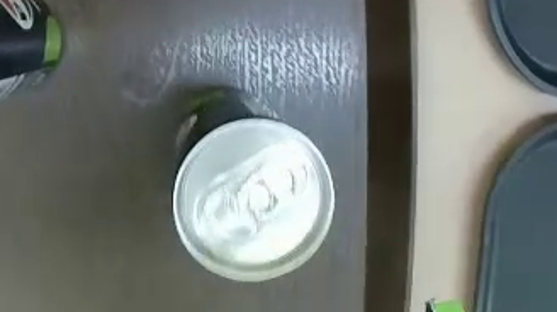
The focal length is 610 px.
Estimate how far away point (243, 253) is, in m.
0.198
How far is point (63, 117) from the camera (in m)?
0.304
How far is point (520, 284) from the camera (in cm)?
33.7
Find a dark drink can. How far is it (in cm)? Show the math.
Location: (255, 197)
Opposite edges: (201, 263), (289, 126)
Apparent size = √((289 - 201)² + (263 - 126)²) = 163 px
Real size ≈ 5.2 cm
Distance = focal length · real size / apparent size = 610 · 5.2 / 163 = 19.5 cm
